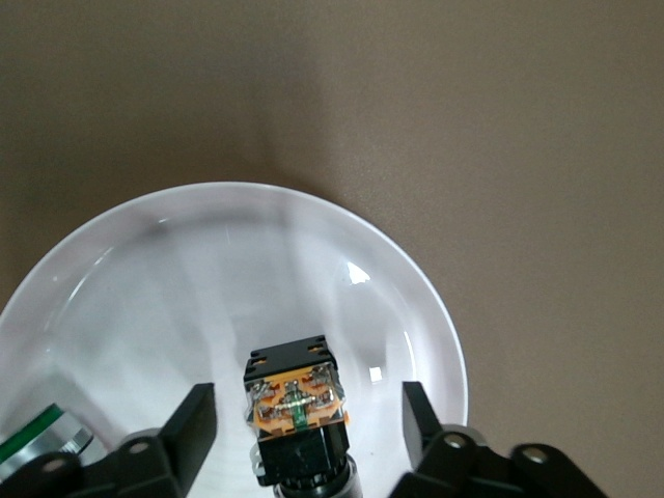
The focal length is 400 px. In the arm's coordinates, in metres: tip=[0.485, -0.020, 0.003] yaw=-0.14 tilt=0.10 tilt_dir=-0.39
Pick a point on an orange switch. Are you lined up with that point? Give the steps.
Orange switch: at (296, 406)
Spot straight below the gripper: (307, 396)
Gap right in the picture ≈ -0.005 m
Gap up in the picture ≈ 0.006 m, after correcting for the viewing angle (in raw pixels, the point is below the landing spot)
Picture right, in the arm's axes = (cos(yaw), sin(yaw)) = (cos(-0.14), sin(-0.14)) = (0.990, -0.140)
Picture up, in the arm's axes = (-sin(yaw), cos(yaw)) = (0.140, 0.990)
Move = gap right × picture right + gap up × picture up = -0.005 × (0.990, -0.140) + 0.006 × (0.140, 0.990) = (-0.004, 0.007) m
Target = tip + move = (0.485, -0.020) + (-0.004, 0.007) = (0.481, -0.013) m
Length of the move = √((-0.004)² + 0.007²) = 0.008 m
Lined up (within 0.02 m)? 0.008 < 0.02, so yes
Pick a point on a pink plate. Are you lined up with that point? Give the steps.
Pink plate: at (209, 270)
Spot straight below the gripper: (307, 396)
Gap right in the picture ≈ -0.039 m
Gap up in the picture ≈ 0.052 m
Picture right, in the arm's axes = (cos(yaw), sin(yaw)) = (cos(-0.14), sin(-0.14)) = (0.990, -0.140)
Picture up, in the arm's axes = (-sin(yaw), cos(yaw)) = (0.140, 0.990)
Move = gap right × picture right + gap up × picture up = -0.039 × (0.990, -0.140) + 0.052 × (0.140, 0.990) = (-0.031, 0.057) m
Target = tip + move = (0.485, -0.020) + (-0.031, 0.057) = (0.454, 0.037) m
Length of the move = √((-0.031)² + 0.057²) = 0.065 m
Lined up (within 0.02 m)? 0.065 ≥ 0.02, so no
